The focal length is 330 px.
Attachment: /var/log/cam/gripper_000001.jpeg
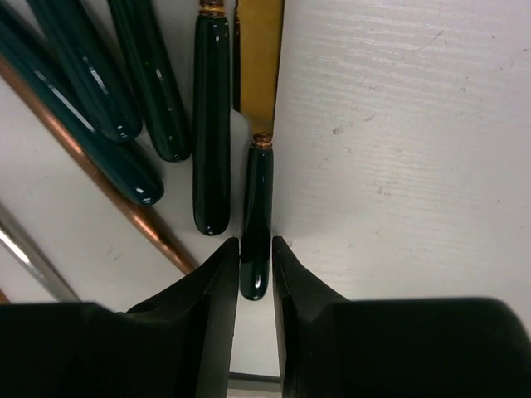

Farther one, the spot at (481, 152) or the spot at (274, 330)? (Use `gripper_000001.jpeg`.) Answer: spot at (274, 330)
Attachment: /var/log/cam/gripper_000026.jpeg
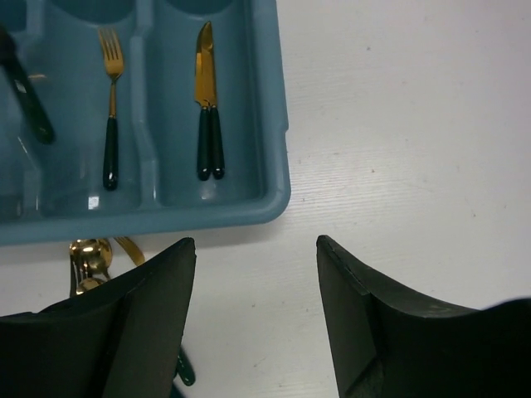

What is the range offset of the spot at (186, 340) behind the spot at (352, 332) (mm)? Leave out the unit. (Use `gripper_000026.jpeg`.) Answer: 267
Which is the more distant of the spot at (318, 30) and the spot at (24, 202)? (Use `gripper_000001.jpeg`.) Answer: spot at (24, 202)
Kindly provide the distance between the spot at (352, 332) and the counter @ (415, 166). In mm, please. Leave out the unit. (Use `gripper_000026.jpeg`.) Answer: 336
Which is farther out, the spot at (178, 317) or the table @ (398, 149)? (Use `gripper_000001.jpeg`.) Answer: table @ (398, 149)
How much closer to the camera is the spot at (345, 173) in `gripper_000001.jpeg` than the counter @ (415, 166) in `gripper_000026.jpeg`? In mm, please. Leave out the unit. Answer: 245
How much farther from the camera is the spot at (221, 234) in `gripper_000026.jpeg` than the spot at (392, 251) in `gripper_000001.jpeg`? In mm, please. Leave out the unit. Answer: 213
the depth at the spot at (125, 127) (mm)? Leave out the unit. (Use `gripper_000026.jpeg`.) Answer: 377
